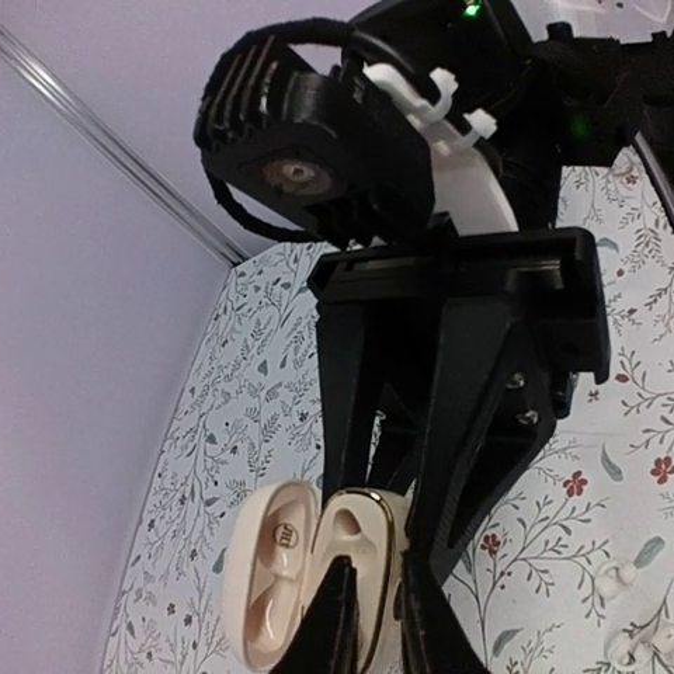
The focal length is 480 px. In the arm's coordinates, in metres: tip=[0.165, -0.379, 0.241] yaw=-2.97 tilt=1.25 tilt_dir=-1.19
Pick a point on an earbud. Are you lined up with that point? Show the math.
Earbud: at (617, 575)
Spot straight below the gripper: (585, 628)
Error right in the image ≈ 0.026 m
Error up in the image ≈ 0.029 m
Image right, in the arm's axes = (cos(yaw), sin(yaw)) = (cos(-2.97), sin(-2.97)) = (-0.985, -0.171)
Image up, in the arm's axes = (-sin(yaw), cos(yaw)) = (0.171, -0.985)
Move = error right × image right + error up × image up = 0.026 × (-0.985, -0.171) + 0.029 × (0.171, -0.985) = (-0.021, -0.033) m
Goal = tip + move = (0.165, -0.379) + (-0.021, -0.033) = (0.144, -0.412) m
Length of the move = √((-0.021)² + (-0.033)²) = 0.039 m
Lined up (within 0.02 m)? 0.039 ≥ 0.02, so no
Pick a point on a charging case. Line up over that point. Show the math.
Charging case: at (284, 548)
Spot straight below the gripper: (585, 628)
Error right in the image ≈ -0.030 m
Error up in the image ≈ 0.010 m
Image right, in the arm's axes = (cos(yaw), sin(yaw)) = (cos(-2.97), sin(-2.97)) = (-0.985, -0.171)
Image up, in the arm's axes = (-sin(yaw), cos(yaw)) = (0.171, -0.985)
Move = error right × image right + error up × image up = -0.030 × (-0.985, -0.171) + 0.010 × (0.171, -0.985) = (0.031, -0.005) m
Goal = tip + move = (0.165, -0.379) + (0.031, -0.005) = (0.196, -0.384) m
Length of the move = √(0.031² + (-0.005)²) = 0.031 m
Lined up already (within 0.02 m)? 0.031 ≥ 0.02, so no
